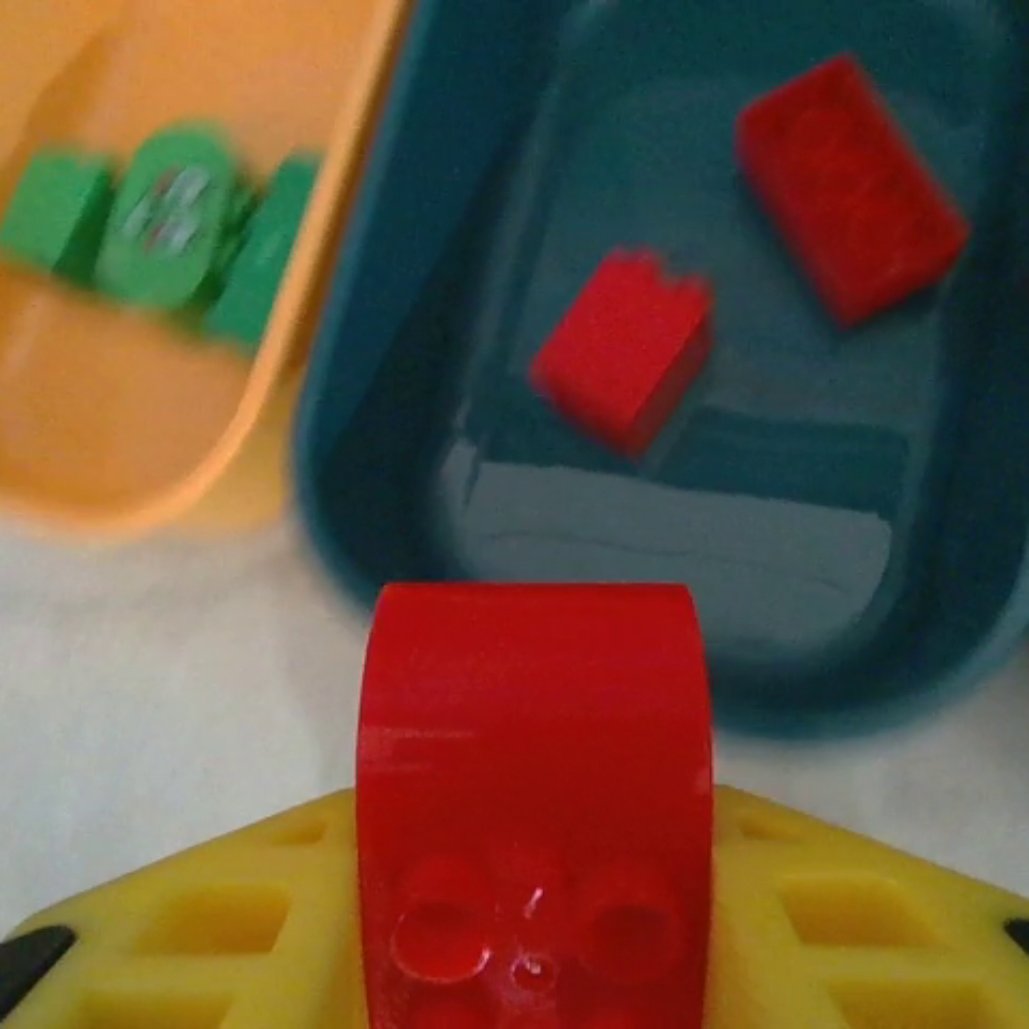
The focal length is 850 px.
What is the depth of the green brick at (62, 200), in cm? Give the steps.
Actual span ≈ 4.2 cm
Endpoints: (39, 268), (78, 153)
Span in the image = √((78 - 39)² + (268 - 153)²) = 121 px
Depth = focal length · actual span / span in the image = 850 · 4.2 / 121 = 29.5 cm
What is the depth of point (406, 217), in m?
0.22
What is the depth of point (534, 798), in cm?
7.1
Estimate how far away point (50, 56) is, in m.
0.30
